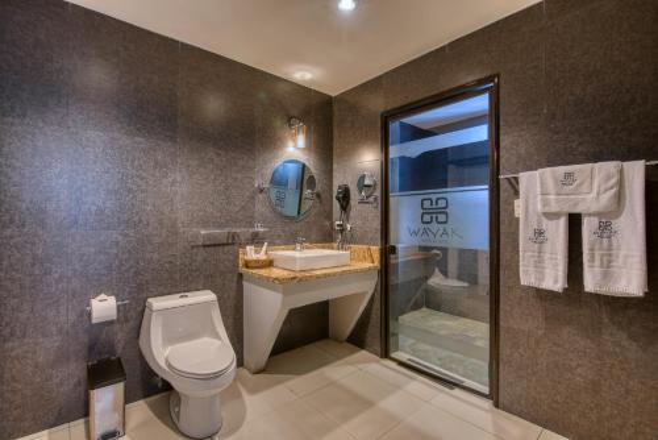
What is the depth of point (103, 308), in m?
1.797
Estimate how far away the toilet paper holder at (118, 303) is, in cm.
199.4
